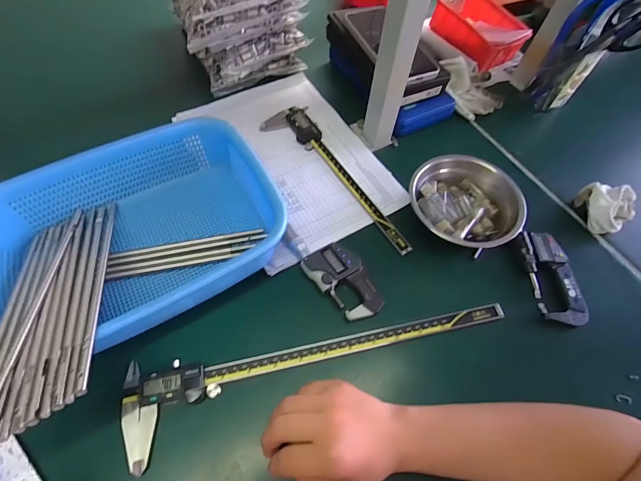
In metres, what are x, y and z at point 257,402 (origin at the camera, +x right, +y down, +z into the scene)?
(-0.060, 0.153, 0.333)

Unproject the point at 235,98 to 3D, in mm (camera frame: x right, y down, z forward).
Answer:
(-130, -217, 537)

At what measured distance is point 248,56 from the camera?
1.698ft

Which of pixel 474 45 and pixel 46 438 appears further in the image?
pixel 474 45

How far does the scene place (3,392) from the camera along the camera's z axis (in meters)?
0.25

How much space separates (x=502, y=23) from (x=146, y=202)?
0.62 meters

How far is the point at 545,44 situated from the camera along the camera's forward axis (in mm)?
503

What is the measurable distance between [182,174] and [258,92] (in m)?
0.19

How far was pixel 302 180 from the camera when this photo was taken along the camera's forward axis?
47.0 centimetres

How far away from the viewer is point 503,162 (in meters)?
0.52

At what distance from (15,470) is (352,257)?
1.170 feet

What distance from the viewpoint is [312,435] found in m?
0.27

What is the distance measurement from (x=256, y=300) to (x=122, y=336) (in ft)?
0.44

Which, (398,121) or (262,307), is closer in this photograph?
(262,307)

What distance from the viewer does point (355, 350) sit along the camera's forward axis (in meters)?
0.36

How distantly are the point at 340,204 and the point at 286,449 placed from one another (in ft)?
0.91

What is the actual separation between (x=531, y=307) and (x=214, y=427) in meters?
0.35

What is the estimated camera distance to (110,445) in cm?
30.9

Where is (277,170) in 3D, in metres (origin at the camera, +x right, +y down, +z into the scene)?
(-0.058, -0.095, 0.477)

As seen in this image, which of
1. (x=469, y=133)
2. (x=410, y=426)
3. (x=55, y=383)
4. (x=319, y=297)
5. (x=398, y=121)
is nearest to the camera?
(x=55, y=383)

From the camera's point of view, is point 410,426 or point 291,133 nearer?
point 410,426

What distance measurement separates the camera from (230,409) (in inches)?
12.98

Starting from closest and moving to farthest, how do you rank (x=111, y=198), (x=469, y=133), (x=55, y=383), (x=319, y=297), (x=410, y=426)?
(x=55, y=383), (x=410, y=426), (x=319, y=297), (x=111, y=198), (x=469, y=133)
